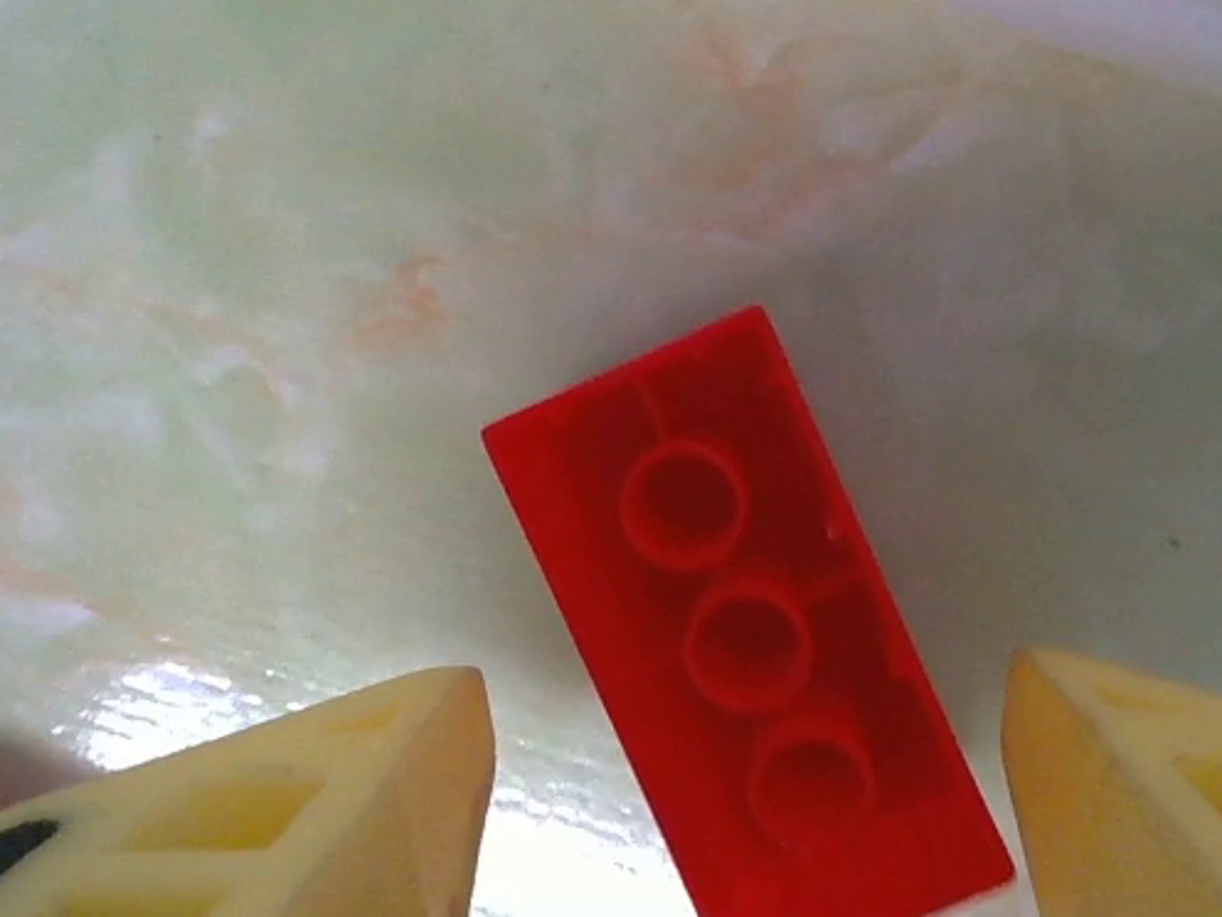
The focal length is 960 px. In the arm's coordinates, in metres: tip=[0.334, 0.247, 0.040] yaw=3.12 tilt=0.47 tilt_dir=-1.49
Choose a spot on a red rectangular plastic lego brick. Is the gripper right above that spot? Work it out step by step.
Red rectangular plastic lego brick: at (735, 637)
Where the gripper would land: (750, 682)
Offset right in the image ≈ -0.001 m
Offset up in the image ≈ 0.005 m
Image right, in the arm's axes = (cos(yaw), sin(yaw)) = (cos(3.12), sin(3.12)) = (-1.000, 0.022)
Image up, in the arm's axes = (-sin(yaw), cos(yaw)) = (-0.022, -1.000)
Move = offset right × image right + offset up × image up = -0.001 × (-1.000, 0.022) + 0.005 × (-0.022, -1.000) = (0.001, -0.005) m
New position = tip + move = (0.334, 0.247) + (0.001, -0.005) = (0.335, 0.242) m
Length of the move = √(0.001² + (-0.005)²) = 0.005 m
Lined up (within 0.02 m)? 0.005 < 0.02, so yes
